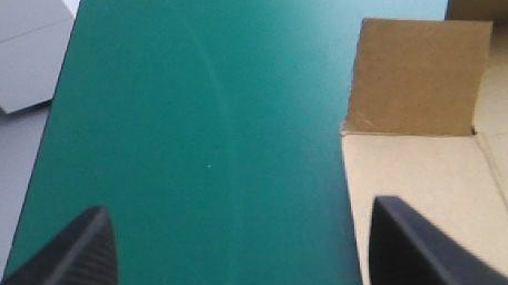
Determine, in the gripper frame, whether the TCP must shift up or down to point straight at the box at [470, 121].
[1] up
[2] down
2
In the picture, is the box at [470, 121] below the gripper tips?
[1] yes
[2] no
2
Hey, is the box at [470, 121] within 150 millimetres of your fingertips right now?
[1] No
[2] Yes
1
